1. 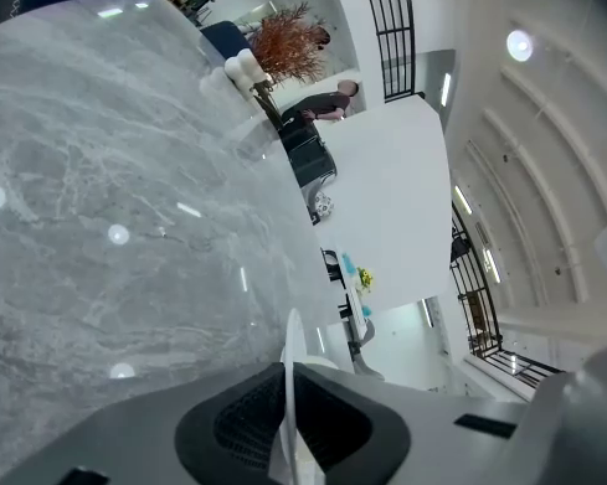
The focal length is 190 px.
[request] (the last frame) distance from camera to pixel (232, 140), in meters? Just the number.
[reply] 0.25
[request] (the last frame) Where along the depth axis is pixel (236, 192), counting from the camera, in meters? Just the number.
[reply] 0.20
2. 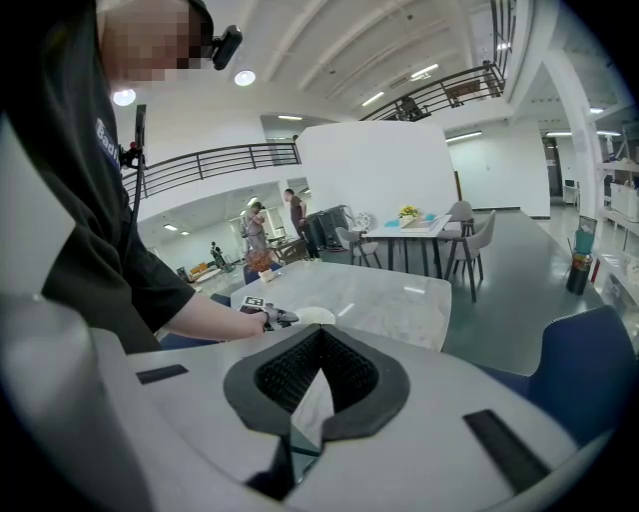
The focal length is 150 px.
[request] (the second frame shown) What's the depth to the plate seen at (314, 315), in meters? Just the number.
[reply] 0.49
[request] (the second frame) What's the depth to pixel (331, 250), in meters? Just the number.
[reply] 3.97
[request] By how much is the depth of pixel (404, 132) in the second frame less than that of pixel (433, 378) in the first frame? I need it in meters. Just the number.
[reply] 1.61
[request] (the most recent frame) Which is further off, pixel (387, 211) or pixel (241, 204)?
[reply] pixel (241, 204)
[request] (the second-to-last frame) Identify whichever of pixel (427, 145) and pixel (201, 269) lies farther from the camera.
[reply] pixel (427, 145)
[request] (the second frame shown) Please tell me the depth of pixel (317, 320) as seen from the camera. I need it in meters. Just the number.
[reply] 0.48
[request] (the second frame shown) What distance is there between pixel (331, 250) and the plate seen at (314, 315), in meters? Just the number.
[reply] 3.49
